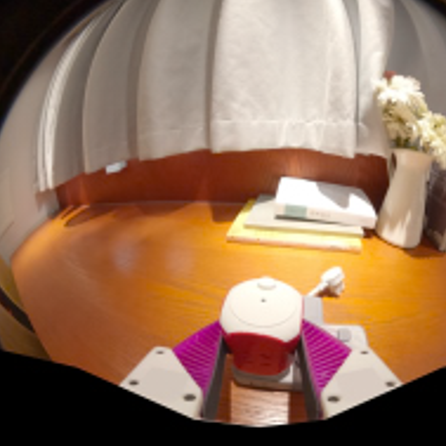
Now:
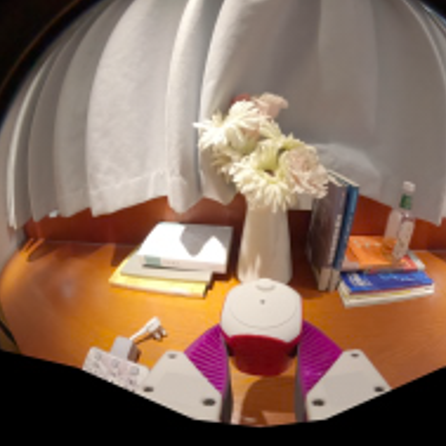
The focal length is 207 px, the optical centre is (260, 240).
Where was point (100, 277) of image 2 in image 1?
[202, 233]
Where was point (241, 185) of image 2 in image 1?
[430, 140]
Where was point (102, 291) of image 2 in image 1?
[215, 247]
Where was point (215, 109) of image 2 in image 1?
[382, 75]
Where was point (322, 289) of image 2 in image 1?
[441, 249]
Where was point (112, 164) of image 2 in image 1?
[250, 97]
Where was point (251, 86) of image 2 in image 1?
[388, 66]
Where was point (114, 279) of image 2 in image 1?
[234, 233]
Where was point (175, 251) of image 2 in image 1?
[321, 202]
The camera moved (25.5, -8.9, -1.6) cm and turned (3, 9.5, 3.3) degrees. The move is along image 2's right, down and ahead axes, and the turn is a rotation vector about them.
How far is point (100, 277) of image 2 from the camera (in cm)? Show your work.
In image 1: (202, 233)
Lens distortion: too large to triangulate
Depth by eye: about 45.2 cm
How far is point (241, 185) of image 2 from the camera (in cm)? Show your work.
In image 1: (430, 140)
Lens distortion: too large to triangulate
Depth by eye: about 28.3 cm
